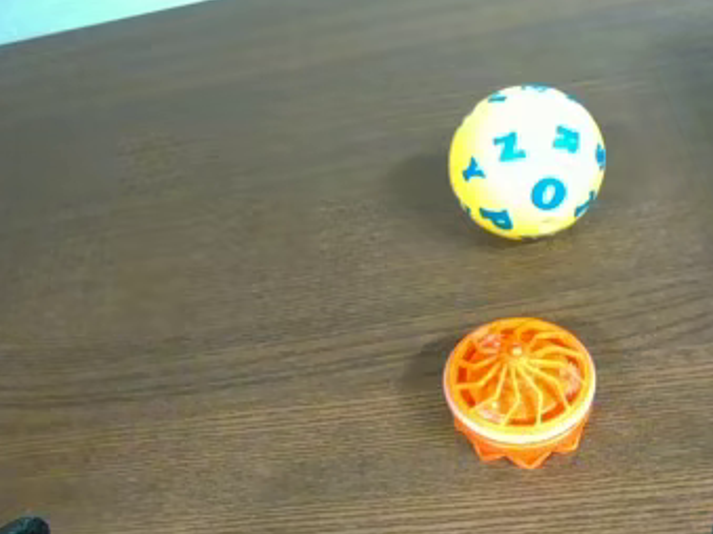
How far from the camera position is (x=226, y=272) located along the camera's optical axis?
1.123 feet

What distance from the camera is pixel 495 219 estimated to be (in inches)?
11.25

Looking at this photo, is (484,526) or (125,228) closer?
(484,526)

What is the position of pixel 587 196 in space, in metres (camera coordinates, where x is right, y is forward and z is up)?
(0.095, 0.280, 0.029)

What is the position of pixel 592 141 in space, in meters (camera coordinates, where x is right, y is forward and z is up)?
(0.094, 0.271, 0.050)

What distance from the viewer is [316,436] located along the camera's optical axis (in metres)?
0.262

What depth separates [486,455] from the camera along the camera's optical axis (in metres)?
0.235

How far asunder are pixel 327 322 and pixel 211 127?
198 mm

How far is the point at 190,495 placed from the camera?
0.257 meters

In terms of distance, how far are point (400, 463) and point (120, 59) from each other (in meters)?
0.431

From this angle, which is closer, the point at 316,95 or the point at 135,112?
the point at 316,95

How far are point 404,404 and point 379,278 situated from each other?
7.2 centimetres

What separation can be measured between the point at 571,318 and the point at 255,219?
0.575 feet

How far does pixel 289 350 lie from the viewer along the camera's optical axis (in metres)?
0.297

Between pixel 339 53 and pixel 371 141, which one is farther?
pixel 339 53

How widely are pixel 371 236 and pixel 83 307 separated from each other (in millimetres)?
149

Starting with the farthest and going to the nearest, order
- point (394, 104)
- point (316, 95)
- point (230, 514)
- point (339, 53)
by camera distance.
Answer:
point (339, 53) > point (316, 95) > point (394, 104) > point (230, 514)

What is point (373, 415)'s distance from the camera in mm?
263

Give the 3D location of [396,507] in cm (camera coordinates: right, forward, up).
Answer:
(1.4, 23.4, -8.4)

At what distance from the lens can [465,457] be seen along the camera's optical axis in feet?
0.791

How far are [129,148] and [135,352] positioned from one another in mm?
182

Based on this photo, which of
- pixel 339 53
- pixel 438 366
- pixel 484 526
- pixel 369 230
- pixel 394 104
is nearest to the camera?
pixel 484 526

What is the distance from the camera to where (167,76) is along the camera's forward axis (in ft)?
1.676
